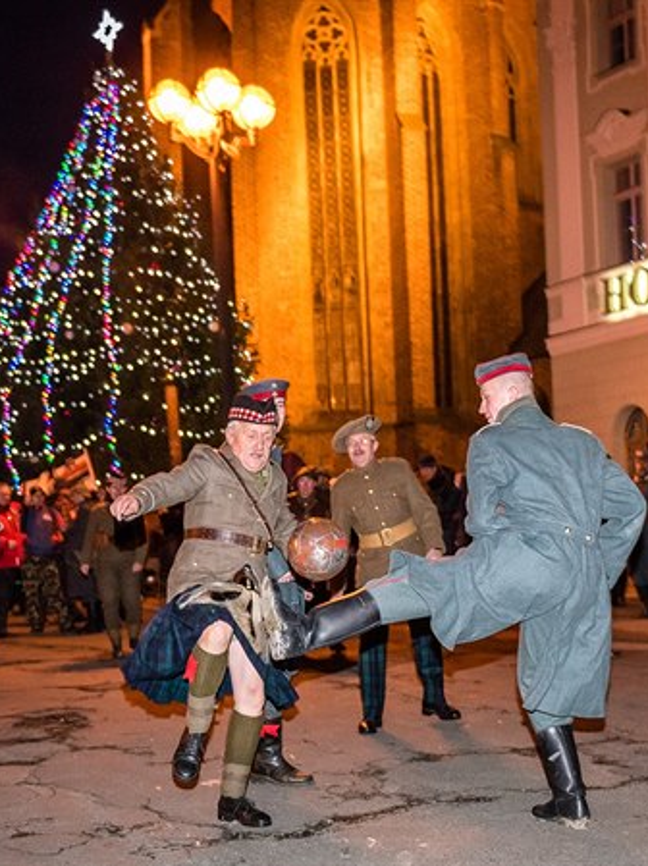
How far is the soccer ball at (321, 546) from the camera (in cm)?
612.9
